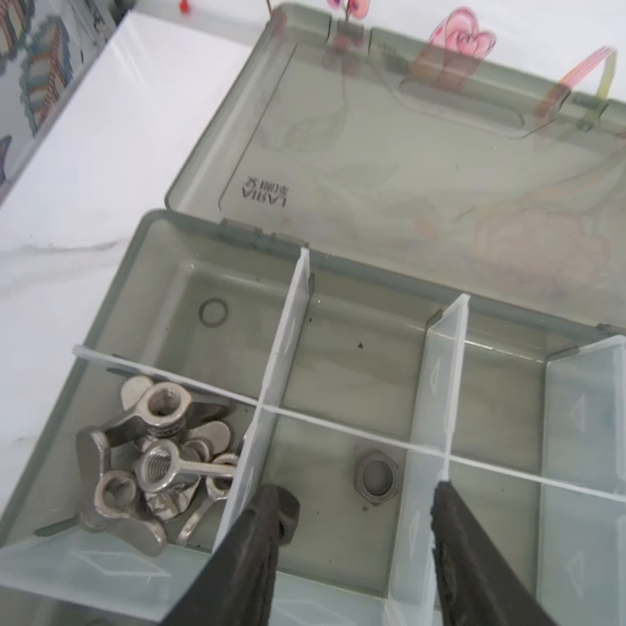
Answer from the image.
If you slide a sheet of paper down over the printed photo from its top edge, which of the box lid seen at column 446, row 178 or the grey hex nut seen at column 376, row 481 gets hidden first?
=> the box lid
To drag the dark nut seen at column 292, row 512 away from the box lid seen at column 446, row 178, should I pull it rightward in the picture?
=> no
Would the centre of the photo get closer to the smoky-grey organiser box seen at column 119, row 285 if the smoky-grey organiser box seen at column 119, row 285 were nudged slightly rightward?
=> yes
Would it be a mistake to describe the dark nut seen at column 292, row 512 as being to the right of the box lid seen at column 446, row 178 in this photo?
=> yes
